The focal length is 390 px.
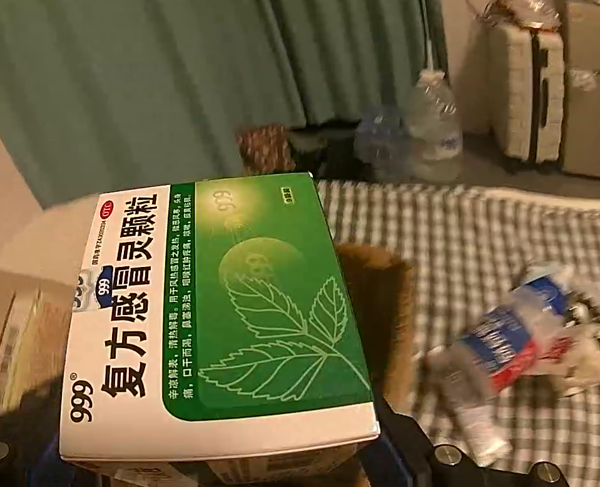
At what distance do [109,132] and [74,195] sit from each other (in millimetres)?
213

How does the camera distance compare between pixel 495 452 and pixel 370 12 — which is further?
pixel 370 12

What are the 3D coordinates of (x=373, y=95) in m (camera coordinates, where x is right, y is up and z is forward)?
(0.421, 0.796, 1.962)

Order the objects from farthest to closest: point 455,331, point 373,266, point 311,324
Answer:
point 455,331
point 373,266
point 311,324

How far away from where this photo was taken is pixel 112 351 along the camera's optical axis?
0.09 m

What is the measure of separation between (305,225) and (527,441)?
281 millimetres

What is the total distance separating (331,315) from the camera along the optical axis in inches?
3.96

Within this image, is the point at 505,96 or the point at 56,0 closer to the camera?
the point at 56,0

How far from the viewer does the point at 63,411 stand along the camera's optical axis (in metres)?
0.07

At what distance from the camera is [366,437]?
3.21 inches

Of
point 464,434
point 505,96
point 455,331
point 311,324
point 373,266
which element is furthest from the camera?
point 505,96

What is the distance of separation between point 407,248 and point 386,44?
5.614ft

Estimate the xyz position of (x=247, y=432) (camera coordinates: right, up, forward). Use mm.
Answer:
(-10, -42, 79)

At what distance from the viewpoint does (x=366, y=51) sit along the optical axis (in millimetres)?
1810

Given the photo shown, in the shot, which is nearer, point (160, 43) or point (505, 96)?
point (160, 43)

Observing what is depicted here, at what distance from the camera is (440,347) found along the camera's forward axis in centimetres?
33.2

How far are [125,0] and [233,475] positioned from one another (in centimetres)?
122.6

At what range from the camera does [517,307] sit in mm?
274

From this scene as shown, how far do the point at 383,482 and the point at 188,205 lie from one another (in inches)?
3.93

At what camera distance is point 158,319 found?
93mm

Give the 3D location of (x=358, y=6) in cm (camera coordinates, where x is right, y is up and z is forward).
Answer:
(35.1, 117.9, 166.2)

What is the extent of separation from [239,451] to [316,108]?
2173 millimetres

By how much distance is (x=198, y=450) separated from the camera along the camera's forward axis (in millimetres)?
75
